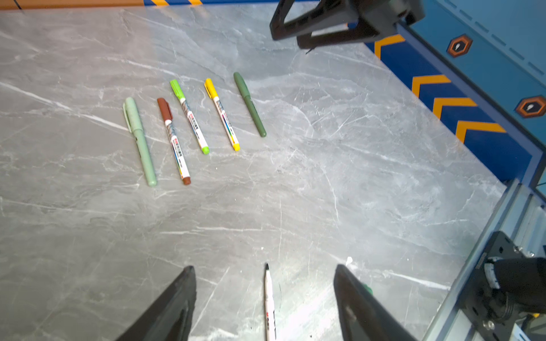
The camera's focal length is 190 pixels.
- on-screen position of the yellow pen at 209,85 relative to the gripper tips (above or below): Above
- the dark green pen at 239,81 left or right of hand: Left
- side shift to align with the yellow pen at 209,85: 3.9 inches to the left
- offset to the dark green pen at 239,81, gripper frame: 2.0 inches to the left, then 2.4 inches up, then 12.7 inches forward
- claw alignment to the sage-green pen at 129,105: 7.8 inches to the left, then 1.5 inches up
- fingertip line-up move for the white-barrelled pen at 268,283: 0.1 inches to the right, then 5.1 inches down
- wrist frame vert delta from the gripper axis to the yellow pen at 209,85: 2.2 inches up
